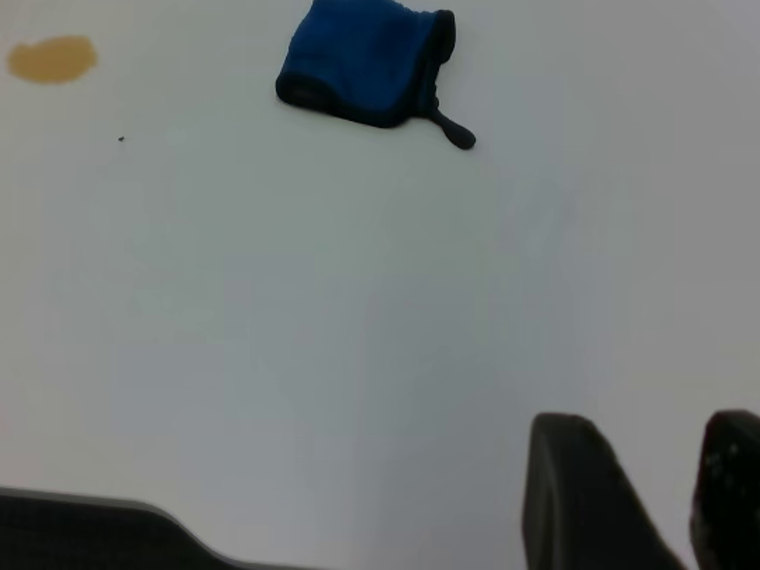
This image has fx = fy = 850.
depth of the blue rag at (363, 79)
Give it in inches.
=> It's roughly 24.2 inches from the lens.
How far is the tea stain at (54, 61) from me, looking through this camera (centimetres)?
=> Depth: 64.0 centimetres.
